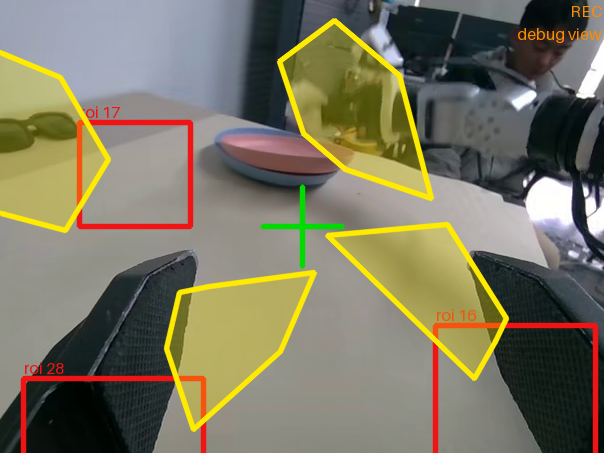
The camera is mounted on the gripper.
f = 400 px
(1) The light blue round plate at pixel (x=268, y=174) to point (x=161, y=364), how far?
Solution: Approximately 17.1 in.
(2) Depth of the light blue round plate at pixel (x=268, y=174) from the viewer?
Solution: Approximately 19.8 in.
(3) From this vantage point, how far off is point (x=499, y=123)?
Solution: Approximately 14.8 in.
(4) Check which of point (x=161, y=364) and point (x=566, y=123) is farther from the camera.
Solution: Point (x=566, y=123).
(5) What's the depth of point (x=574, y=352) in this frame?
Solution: Approximately 2.5 in.
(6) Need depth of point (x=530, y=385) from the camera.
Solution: Approximately 2.9 in.
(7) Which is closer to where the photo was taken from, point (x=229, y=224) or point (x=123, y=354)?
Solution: Point (x=123, y=354).
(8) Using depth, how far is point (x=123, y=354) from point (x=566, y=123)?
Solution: Approximately 15.7 in.
